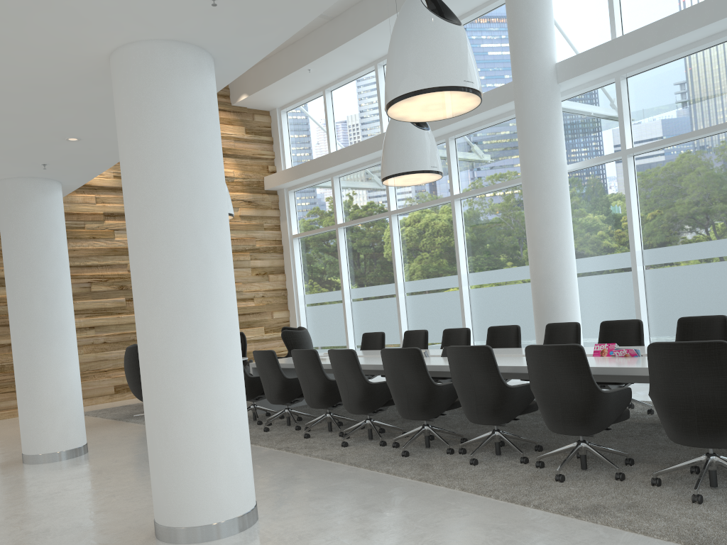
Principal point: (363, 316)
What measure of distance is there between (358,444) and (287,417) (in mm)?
1622

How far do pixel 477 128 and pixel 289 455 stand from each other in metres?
6.99

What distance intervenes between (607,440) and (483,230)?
5999 millimetres

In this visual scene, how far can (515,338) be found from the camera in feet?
25.4

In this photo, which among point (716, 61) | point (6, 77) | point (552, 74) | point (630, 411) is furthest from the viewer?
point (552, 74)

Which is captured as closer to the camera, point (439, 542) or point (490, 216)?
point (439, 542)

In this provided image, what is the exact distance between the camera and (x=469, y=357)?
5.02m

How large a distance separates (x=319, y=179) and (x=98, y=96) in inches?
363

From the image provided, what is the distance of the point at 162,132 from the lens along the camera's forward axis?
385 cm

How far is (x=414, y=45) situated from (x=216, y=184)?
2.34m

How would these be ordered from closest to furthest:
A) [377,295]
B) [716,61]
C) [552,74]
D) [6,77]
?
[6,77] → [716,61] → [552,74] → [377,295]

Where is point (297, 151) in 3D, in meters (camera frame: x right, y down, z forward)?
(-1.51, -3.78, 14.45)

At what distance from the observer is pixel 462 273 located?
1115 centimetres

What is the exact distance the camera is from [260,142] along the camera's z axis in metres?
14.5

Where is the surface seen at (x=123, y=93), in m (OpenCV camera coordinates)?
(-1.49, -1.38, 3.91)

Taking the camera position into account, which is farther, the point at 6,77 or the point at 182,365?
the point at 6,77

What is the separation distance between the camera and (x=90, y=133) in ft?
18.2

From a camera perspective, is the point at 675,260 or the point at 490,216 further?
the point at 490,216

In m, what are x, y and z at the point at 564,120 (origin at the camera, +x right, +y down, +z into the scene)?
(3.05, -2.98, 9.57)

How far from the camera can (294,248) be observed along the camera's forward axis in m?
14.5

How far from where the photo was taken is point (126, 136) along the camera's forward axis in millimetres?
3920

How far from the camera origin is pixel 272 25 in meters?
3.80

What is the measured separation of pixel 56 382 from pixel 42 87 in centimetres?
355
